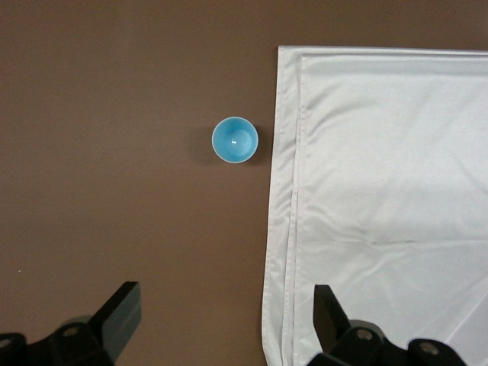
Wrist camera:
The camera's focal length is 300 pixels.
How far is the blue cup @ <234, 136> displaced vertically from the end effector's aim, in the end effector frame?

Up: 0.120 meters.

tcp to the blue cup @ <234, 136> along the approach axis, how far

0.406 meters.

